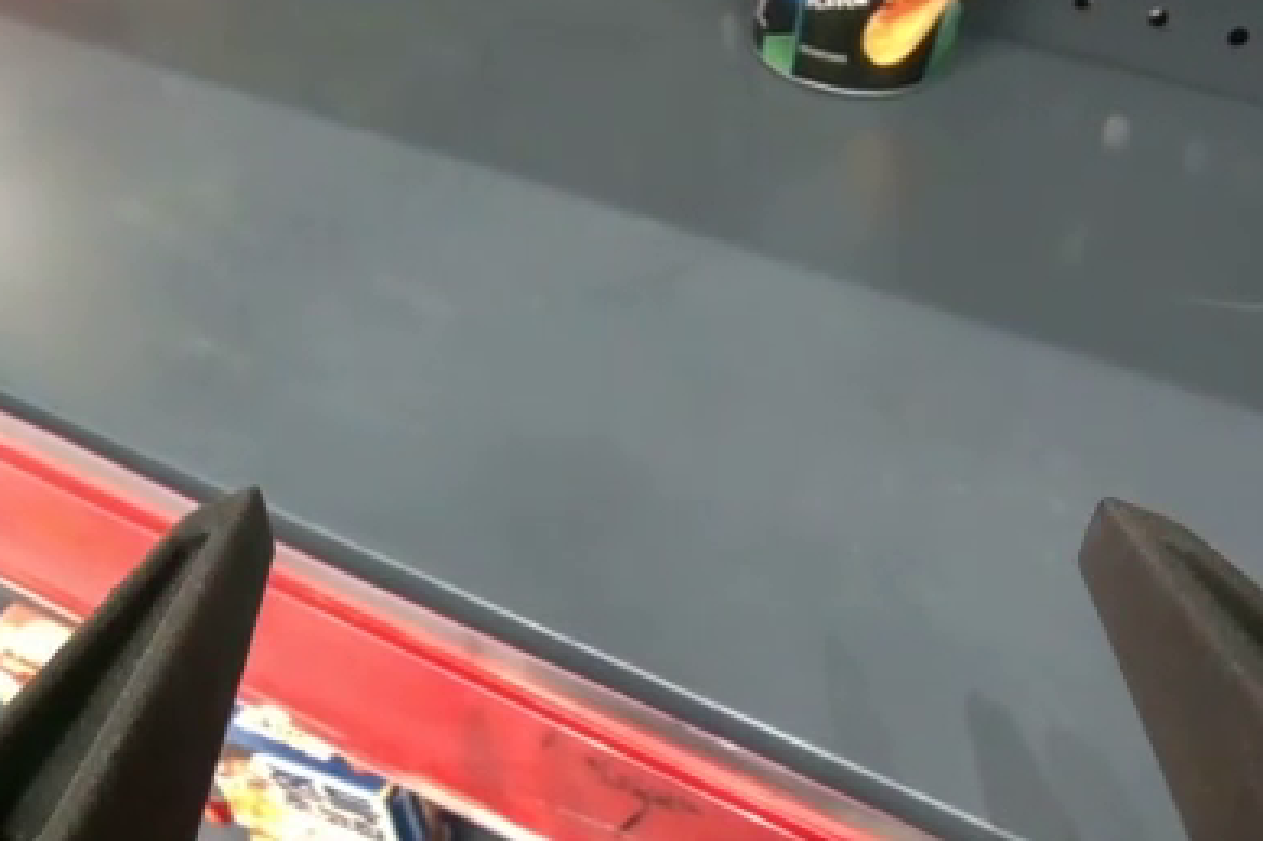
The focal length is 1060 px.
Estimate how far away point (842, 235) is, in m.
0.315
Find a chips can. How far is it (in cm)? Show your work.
Position in the image: (855, 27)
Endpoints: (754, 35), (936, 35)
Span in pixels = 936 - 754 = 182 px
True span ~ 6.2 cm
Distance = focal length * true span / span in pixels = 1060 * 6.2 / 182 = 36.1 cm
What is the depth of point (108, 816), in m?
0.082
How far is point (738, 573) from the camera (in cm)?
24.7
